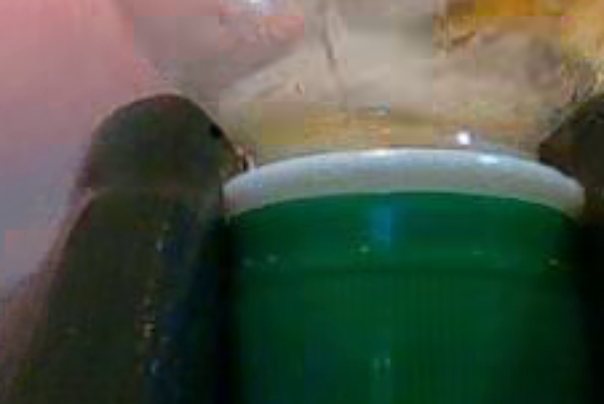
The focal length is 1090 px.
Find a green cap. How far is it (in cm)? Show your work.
Location: (407, 306)
Opposite edges: (231, 307), (581, 307)
Apparent size = 581 - 231 = 350 px
Physical size ≈ 2.5 cm
Depth = focal length × physical size / apparent size = 1090 × 2.5 / 350 = 7.8 cm
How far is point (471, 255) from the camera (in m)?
0.07
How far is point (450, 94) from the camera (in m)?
0.09
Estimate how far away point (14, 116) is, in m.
0.31
